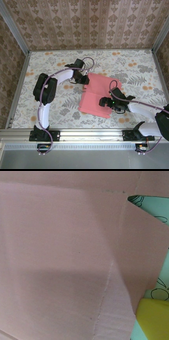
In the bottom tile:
Would moving the gripper 5.1 cm in its pointing direction leave it still before the pink card at x=47, y=250? True or false?
false
How far should the hand move laterally to line up with the pink card at x=47, y=250?
left: 1.3 cm
What up/down adjustment of the end effector, in its own frame, centers it on the pink card at x=47, y=250?
up: 2.3 cm
